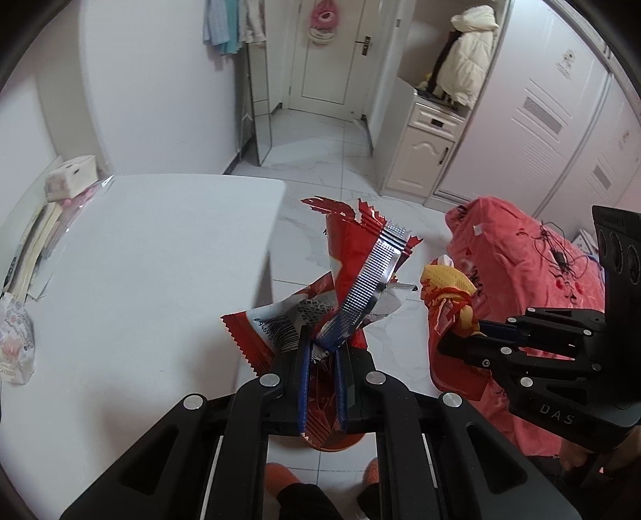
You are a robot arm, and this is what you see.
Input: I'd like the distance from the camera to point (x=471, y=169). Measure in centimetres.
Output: About 131.8 centimetres.
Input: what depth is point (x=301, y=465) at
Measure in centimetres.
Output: About 70.2 centimetres.
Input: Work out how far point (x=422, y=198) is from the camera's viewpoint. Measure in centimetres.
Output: About 160.0 centimetres.
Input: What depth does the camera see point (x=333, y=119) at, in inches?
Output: About 94.6 inches.
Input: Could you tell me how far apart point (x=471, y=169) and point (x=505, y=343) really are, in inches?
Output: About 67.0 inches.
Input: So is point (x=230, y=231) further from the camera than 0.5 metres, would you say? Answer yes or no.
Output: No.
